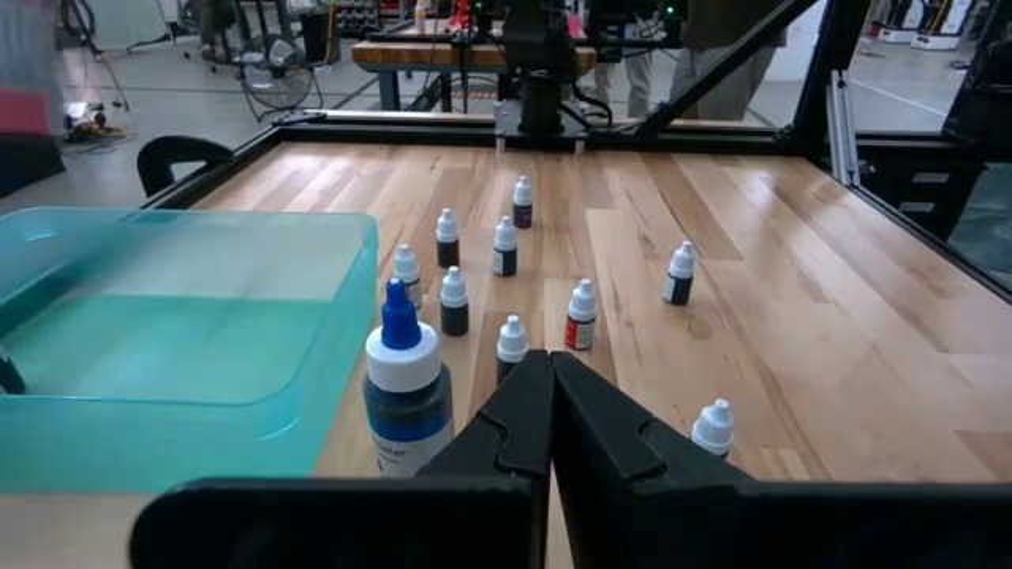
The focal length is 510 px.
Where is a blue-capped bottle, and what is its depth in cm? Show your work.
Pixel: (408, 395)
Endpoints: (366, 380), (449, 373)
Apparent size = sqrt((449 - 366)**2 + (380 - 373)**2) = 83 px
Actual size ~ 3.1 cm
Distance from the camera = focal length * actual size / apparent size = 510 * 3.1 / 83 = 19.0 cm
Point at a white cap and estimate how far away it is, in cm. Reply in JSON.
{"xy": [715, 424], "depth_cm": 23.4}
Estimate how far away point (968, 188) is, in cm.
73.6
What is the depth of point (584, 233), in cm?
49.2
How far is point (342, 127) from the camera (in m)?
0.744
